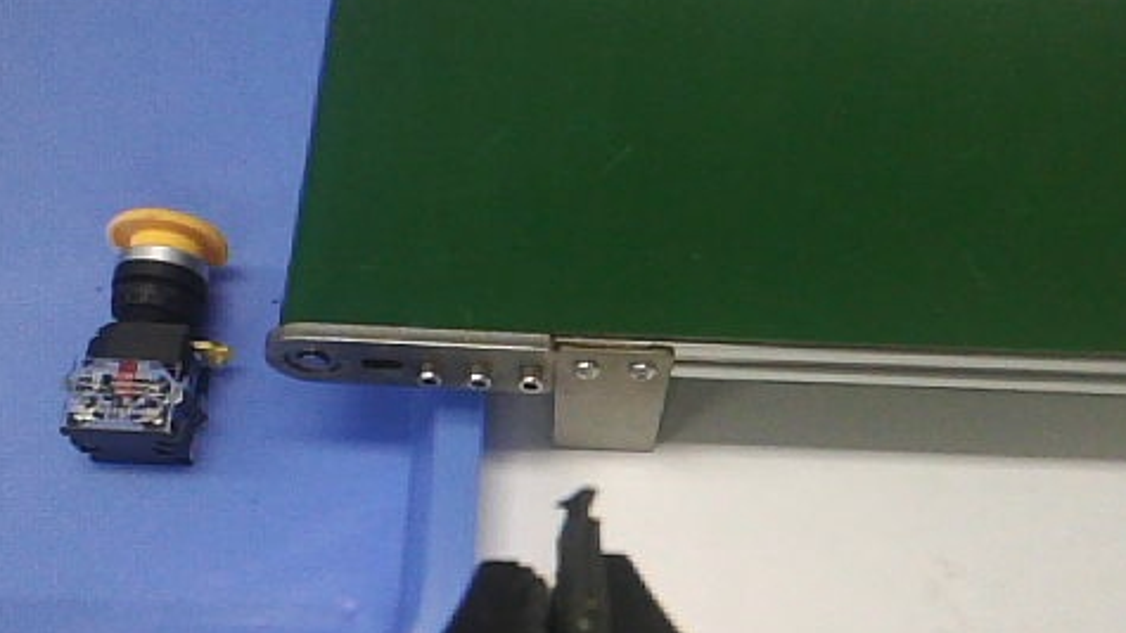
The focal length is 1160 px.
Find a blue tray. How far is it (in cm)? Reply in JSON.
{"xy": [46, 43], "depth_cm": 44.2}
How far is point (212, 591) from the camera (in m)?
0.35
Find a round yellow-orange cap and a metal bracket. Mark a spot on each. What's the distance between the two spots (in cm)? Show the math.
Round yellow-orange cap: at (188, 233), depth ≈ 37.4 cm
Metal bracket: at (610, 382), depth ≈ 33.2 cm
Gap across the image ≈ 14.1 cm
Depth gap = 37.4 − 33.2 = 4.2 cm
Distance = √(gap across the image² + depth gap²) = √(14.1² + 4.2²) = 14.7 cm
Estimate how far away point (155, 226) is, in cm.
37.0
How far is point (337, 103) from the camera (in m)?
0.35
